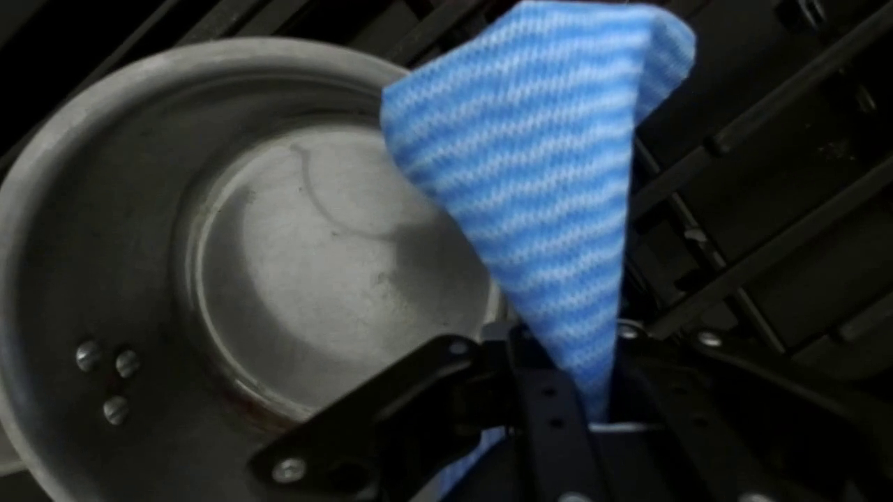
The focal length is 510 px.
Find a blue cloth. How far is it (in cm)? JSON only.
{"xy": [529, 153], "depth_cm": 10.8}
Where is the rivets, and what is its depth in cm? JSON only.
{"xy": [127, 362], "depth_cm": 16.5}
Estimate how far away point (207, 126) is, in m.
0.16
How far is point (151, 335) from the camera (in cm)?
17.6
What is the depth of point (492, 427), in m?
0.13
